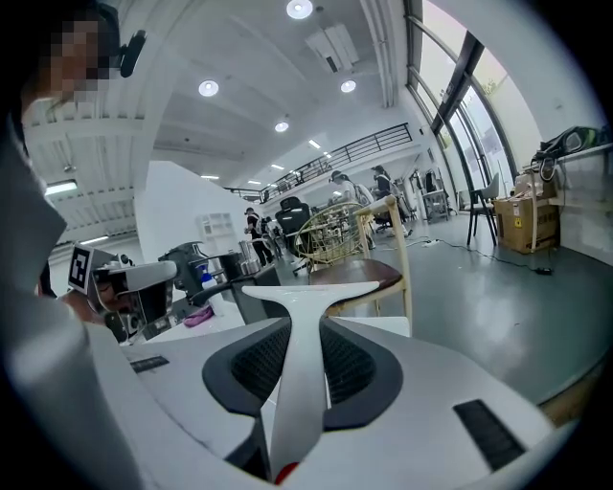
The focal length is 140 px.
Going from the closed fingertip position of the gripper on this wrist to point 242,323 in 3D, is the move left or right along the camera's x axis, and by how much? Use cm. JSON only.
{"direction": "left", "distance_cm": 15.7}

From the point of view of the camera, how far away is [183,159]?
181.84 inches

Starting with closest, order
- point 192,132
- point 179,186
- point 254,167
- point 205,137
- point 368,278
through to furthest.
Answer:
point 368,278 < point 179,186 < point 192,132 < point 205,137 < point 254,167

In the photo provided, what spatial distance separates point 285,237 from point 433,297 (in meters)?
1.83

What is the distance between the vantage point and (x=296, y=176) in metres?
6.53

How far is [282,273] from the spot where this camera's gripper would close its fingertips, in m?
2.89

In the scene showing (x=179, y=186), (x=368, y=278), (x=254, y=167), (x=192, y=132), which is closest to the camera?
(x=368, y=278)

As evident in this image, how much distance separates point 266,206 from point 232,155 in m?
3.28

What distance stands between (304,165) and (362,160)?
8.848 feet

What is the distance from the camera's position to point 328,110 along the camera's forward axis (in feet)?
14.93

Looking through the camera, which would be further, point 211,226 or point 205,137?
point 205,137

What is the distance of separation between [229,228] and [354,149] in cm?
539.3

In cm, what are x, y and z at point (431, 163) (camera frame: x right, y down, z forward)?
(381.8, -245.8, 329.2)

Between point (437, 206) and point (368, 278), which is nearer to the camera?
point (368, 278)

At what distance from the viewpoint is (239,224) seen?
4315mm

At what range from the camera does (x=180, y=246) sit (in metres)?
1.98

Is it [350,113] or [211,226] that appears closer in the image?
[211,226]

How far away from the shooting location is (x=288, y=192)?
264.61 inches

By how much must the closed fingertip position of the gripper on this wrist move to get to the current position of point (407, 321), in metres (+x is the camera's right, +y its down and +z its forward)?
(0.162, 0.069, 0.075)

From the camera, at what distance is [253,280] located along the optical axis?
21.4 centimetres

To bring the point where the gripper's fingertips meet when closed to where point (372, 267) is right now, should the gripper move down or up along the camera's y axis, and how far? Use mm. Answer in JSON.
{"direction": "down", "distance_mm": 55}

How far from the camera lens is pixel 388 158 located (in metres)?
4.45

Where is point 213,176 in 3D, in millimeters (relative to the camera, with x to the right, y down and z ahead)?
(-5209, -3655, 6719)

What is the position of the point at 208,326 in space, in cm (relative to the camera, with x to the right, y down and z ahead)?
(-29.0, 24.6, 33.7)

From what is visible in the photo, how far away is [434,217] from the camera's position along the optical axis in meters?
3.26

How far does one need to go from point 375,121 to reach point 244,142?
5.77 m

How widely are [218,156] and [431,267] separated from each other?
864.5cm
